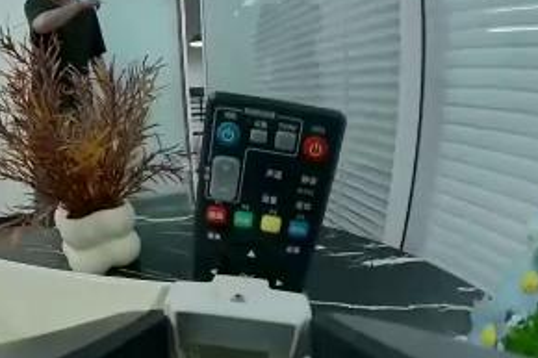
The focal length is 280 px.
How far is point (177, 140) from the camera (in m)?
2.24
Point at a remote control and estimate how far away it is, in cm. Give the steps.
Location: (269, 153)
Edge pixels: (198, 184), (327, 200)
Size in the image = sqrt((327 - 198)^2 + (200 - 184)^2) = 130 px
True size ≈ 4.7 cm
Distance = focal length * true size / size in the image = 280 * 4.7 / 130 = 10.1 cm
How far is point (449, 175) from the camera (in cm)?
29.2
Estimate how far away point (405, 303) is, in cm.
25.4
